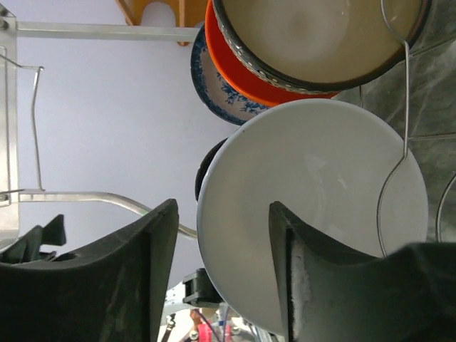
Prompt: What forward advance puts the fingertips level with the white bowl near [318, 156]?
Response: ~2.0 centimetres.

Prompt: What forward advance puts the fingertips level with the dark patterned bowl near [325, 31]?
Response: ~8.3 centimetres.

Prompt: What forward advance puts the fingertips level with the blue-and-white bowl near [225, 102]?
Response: ~15.7 centimetres.

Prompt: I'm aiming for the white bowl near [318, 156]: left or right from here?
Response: Right.

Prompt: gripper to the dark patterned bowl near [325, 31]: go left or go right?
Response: Right.

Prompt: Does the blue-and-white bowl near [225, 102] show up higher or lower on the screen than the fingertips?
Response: Higher.

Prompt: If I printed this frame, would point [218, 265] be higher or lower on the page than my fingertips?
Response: Lower.

